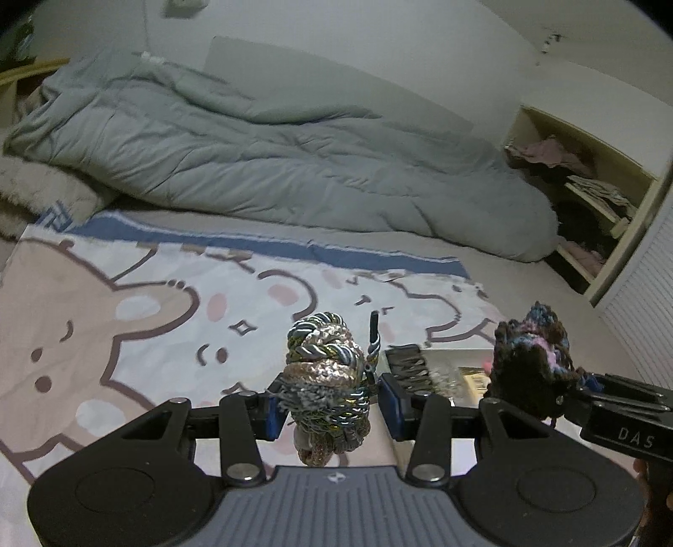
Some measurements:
Prompt: Tell me how far into the scene the point at column 263, row 247 sits, measured from the camera.
Response: 21.8 inches

Prompt: Camera-to-point at column 218, row 141 range?
Response: 24.6 inches

Prompt: Along the camera's depth axis, how much farther is the point at column 180, row 196 than the point at column 411, row 361?
Response: 6.5 inches

Prompt: For this image, determine the depth of the point at column 564, row 148.
Response: 42.4 inches

